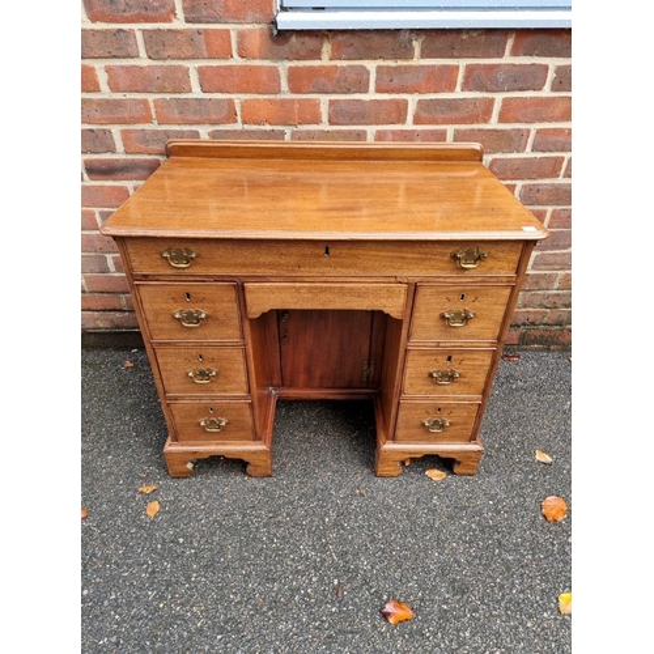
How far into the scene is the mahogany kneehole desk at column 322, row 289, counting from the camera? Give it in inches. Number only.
46.9
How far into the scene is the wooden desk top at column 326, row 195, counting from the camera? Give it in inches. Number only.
49.3
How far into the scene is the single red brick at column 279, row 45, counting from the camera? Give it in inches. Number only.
53.8
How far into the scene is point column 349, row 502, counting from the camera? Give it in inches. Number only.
56.1
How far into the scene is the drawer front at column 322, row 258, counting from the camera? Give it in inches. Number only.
45.3
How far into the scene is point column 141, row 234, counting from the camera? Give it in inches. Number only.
43.5
